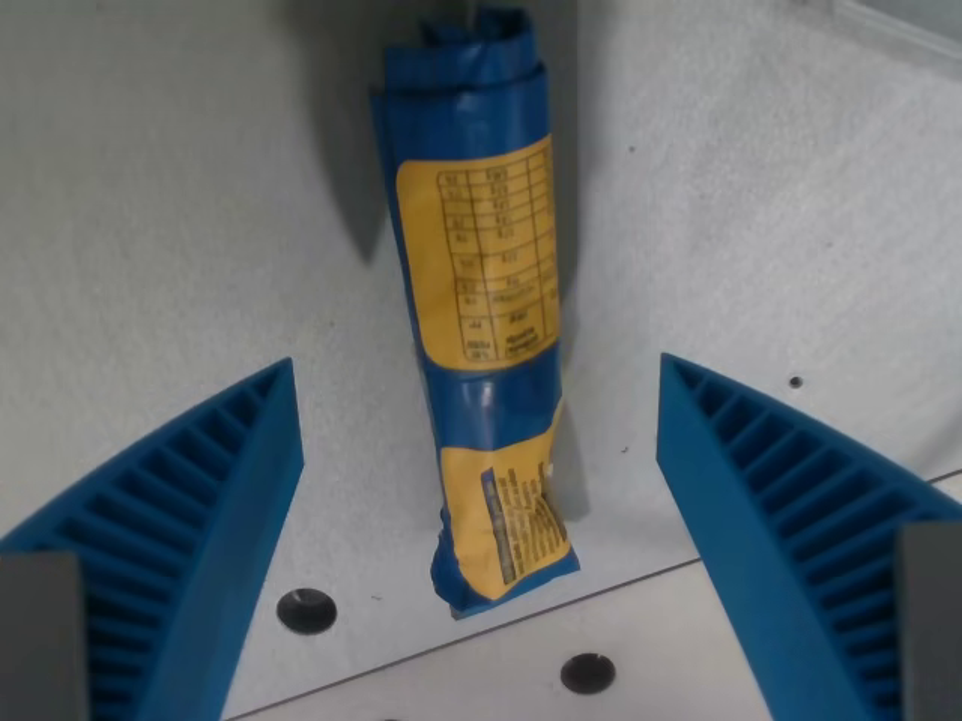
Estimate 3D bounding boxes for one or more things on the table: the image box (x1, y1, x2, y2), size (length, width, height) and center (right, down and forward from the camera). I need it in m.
- blue yellow wrapped package: [373, 9, 579, 613]; [0.147, 0.036, 0.033]; [0.000, -0.005, 0.222] m

